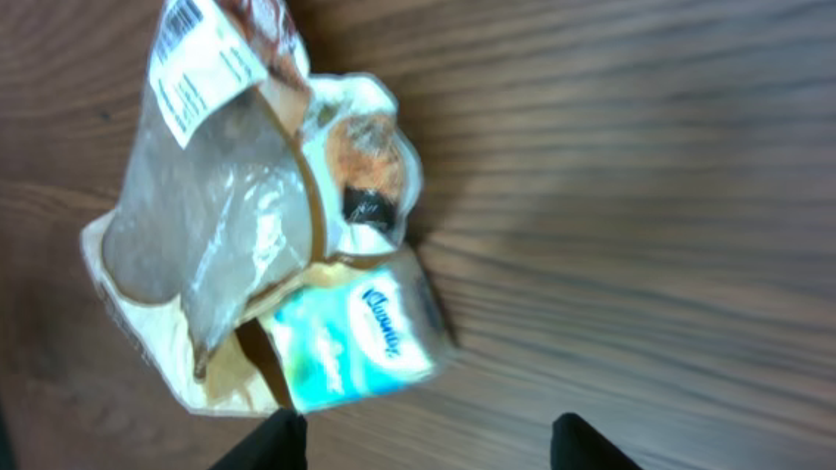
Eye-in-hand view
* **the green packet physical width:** 0.046 m
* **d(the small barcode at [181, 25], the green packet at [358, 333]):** 0.124 m
